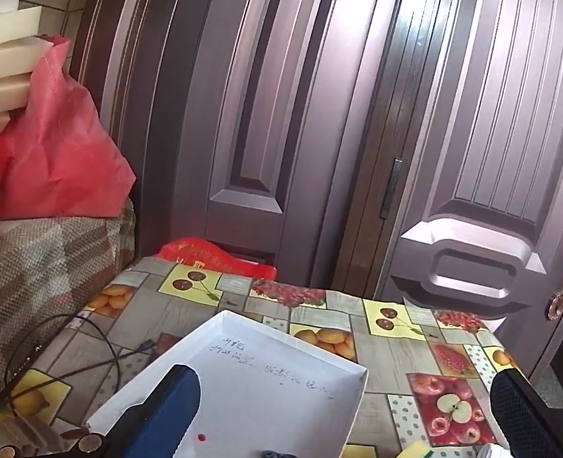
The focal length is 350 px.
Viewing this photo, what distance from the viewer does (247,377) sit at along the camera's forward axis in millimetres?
475

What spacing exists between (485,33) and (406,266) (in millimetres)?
724

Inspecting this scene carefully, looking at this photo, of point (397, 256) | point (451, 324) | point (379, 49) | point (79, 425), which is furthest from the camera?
point (397, 256)

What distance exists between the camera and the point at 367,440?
39.0 cm

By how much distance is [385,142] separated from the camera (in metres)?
0.75

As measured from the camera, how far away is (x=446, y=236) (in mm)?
923

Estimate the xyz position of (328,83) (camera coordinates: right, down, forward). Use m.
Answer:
(0.108, -0.377, 0.848)

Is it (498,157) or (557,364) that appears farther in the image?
(557,364)

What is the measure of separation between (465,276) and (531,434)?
3.299 ft

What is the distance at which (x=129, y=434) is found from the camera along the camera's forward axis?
70 mm

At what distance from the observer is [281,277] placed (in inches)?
40.26

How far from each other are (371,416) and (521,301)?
2.675ft

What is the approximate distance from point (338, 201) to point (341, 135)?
0.573 feet

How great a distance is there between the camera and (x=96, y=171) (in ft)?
1.96

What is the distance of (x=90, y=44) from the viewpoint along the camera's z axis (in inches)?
27.41

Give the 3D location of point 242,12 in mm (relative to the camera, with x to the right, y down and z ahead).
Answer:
(-131, -593, 831)

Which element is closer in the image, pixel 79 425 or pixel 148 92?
pixel 79 425
